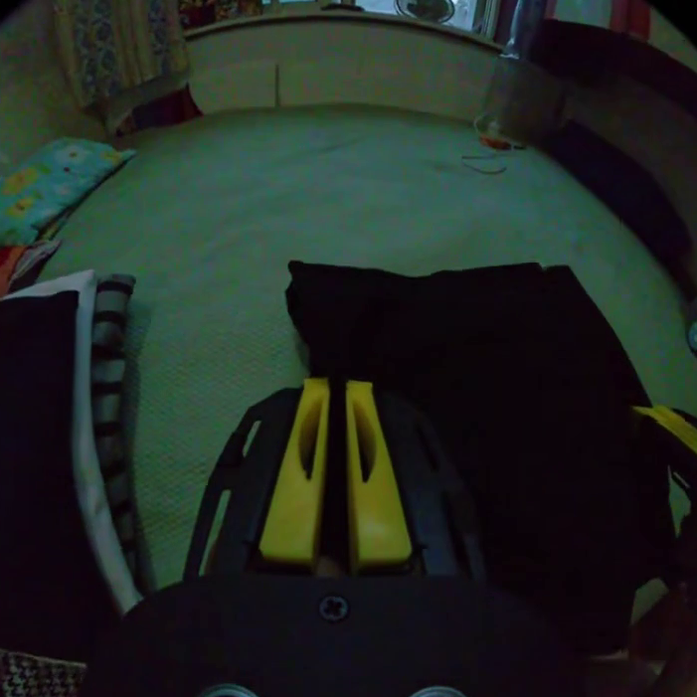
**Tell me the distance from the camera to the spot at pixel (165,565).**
20.0 centimetres.

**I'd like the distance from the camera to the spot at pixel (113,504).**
19.1 centimetres.

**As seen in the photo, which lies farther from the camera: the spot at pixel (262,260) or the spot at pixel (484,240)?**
The spot at pixel (484,240).

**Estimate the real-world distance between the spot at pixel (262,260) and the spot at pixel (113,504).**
38.6 centimetres.

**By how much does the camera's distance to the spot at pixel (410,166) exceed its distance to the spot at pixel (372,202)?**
14.6 centimetres.

